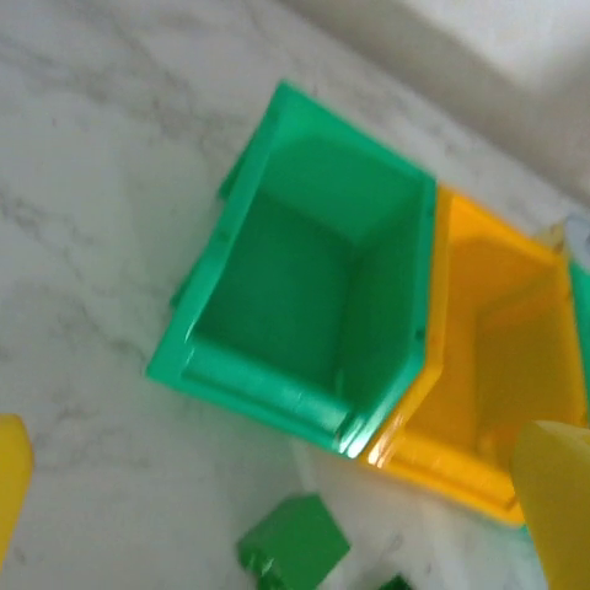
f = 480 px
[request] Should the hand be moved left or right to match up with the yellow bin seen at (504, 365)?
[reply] right
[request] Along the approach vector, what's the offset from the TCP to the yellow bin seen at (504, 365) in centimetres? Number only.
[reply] 22.6
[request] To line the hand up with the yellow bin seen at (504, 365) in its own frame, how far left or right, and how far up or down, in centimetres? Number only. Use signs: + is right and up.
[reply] (17.7, -15.6)
